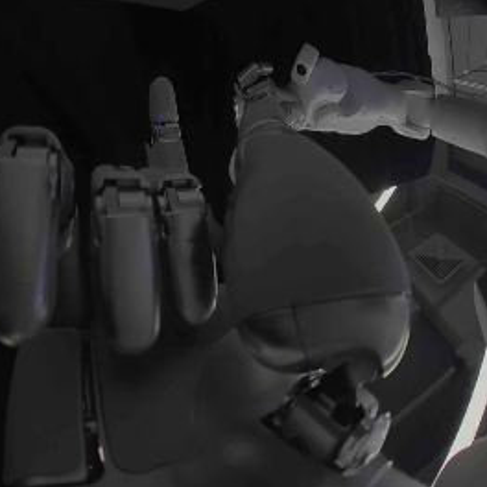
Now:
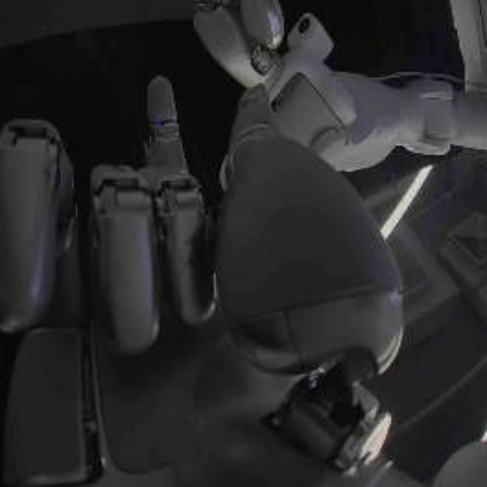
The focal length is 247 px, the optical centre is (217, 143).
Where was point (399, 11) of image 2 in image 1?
[376, 32]
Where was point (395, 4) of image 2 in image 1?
[372, 24]
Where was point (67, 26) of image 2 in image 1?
out of view
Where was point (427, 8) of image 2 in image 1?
[403, 32]
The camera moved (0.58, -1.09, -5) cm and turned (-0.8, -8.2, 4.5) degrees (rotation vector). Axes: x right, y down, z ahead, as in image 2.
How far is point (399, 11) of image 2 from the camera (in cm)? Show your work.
Match in image 1: (376, 32)
Lens distortion: too large to triangulate
Depth ≈ 115.9 cm
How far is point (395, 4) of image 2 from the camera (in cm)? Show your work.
Match in image 1: (372, 24)
Lens distortion: too large to triangulate
Depth ≈ 115.9 cm
